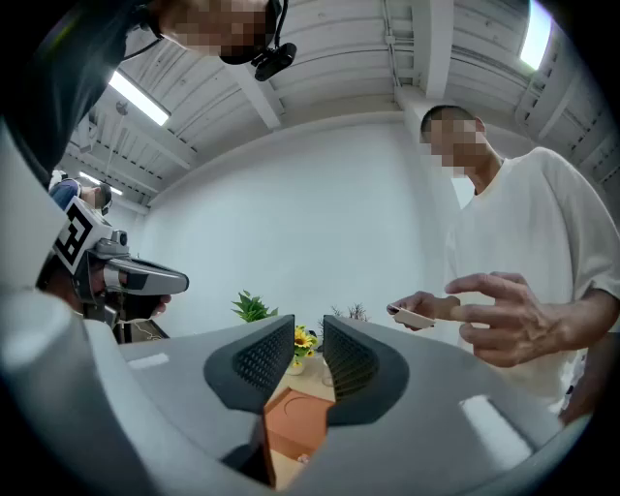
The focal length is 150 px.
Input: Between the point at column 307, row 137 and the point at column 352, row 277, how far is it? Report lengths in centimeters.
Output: 151
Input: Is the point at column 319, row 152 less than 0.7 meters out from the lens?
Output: No
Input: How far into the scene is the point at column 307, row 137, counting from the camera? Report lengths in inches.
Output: 55
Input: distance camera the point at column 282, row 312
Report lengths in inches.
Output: 41
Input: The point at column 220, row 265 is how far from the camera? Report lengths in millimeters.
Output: 1279
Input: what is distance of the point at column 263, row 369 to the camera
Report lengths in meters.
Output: 0.06
